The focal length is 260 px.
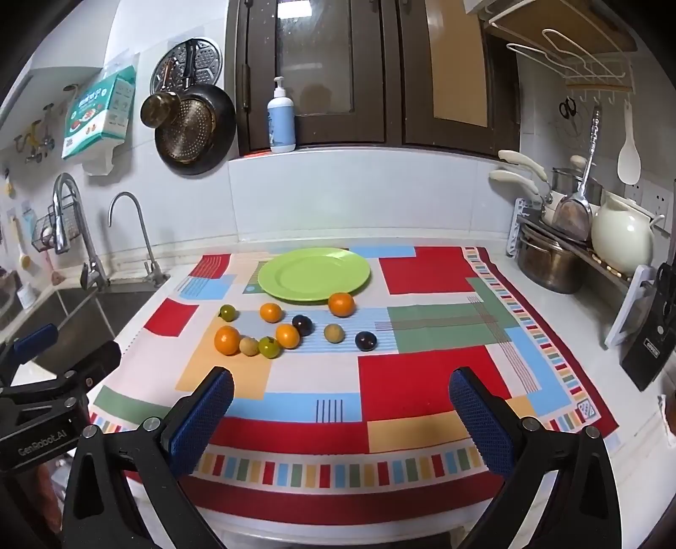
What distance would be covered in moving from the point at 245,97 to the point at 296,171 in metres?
0.247

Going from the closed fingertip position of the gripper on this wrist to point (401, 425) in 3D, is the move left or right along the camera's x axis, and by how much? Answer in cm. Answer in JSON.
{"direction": "right", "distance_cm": 6.1}

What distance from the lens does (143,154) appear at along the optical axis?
0.464 meters

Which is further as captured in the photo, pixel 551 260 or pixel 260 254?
pixel 260 254

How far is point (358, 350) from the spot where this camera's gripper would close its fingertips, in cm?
22.1

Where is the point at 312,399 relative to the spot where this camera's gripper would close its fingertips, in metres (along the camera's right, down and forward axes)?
(-0.034, 0.087, 0.147)

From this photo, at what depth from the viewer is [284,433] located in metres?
0.235

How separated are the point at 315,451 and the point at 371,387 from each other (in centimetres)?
10.4

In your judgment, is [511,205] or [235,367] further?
[511,205]

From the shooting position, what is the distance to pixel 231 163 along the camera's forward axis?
20.06 inches

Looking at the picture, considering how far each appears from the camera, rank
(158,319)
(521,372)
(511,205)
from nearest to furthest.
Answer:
(521,372), (158,319), (511,205)

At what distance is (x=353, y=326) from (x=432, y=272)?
24.2cm

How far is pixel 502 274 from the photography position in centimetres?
52.3

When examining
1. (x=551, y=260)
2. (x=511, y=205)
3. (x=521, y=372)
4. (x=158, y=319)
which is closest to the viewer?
(x=521, y=372)

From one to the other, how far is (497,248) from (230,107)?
74.6 centimetres

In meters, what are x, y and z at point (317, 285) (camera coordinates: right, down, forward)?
(-0.046, -0.009, 0.489)

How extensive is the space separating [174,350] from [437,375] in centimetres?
38.0

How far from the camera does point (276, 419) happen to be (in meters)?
0.251

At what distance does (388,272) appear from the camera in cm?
53.4

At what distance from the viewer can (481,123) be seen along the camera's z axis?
0.519m

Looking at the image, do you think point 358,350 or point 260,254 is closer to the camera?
point 358,350

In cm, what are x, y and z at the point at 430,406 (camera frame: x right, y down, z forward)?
(9.9, 13.0, 25.9)

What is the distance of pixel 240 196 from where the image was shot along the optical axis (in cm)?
55.3

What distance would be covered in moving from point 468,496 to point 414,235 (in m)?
0.548

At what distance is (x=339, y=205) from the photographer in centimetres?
57.5

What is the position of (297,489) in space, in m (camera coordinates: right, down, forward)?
(-0.040, 0.180, 0.182)

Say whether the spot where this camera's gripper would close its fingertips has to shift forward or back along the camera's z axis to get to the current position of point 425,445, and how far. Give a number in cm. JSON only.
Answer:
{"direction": "forward", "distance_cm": 8.9}
